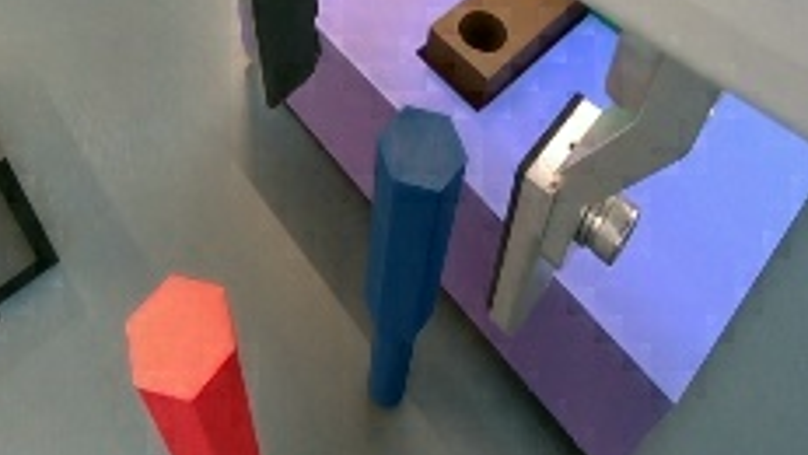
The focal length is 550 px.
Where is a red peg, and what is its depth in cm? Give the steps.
Position in the image: (183, 341)
Edges: (160, 423), (246, 406)
Apparent size = √((246 - 160)² + (423 - 406)²) = 88 px
Real size ≈ 1.9 cm
Distance = focal length · real size / apparent size = 550 · 1.9 / 88 = 11.9 cm
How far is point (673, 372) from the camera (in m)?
0.16
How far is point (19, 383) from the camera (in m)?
0.21
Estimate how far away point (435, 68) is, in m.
0.22
